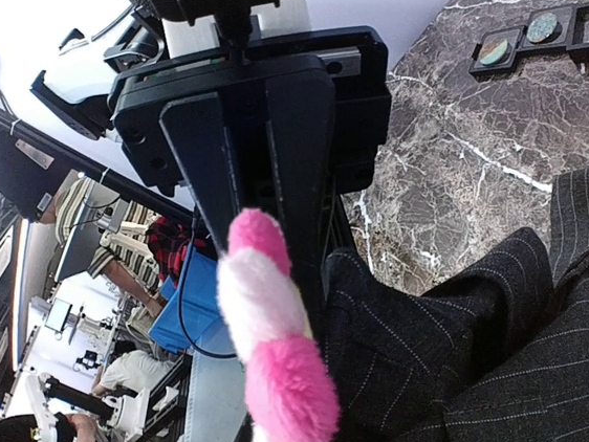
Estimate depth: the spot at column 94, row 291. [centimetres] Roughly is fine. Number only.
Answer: 326
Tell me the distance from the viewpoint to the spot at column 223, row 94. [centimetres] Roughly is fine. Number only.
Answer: 10
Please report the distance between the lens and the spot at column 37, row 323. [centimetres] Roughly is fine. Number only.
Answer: 285
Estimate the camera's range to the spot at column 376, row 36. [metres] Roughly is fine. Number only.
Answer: 0.11
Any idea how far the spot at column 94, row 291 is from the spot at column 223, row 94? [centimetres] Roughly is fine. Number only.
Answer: 384
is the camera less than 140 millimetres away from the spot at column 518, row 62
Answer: Nope.
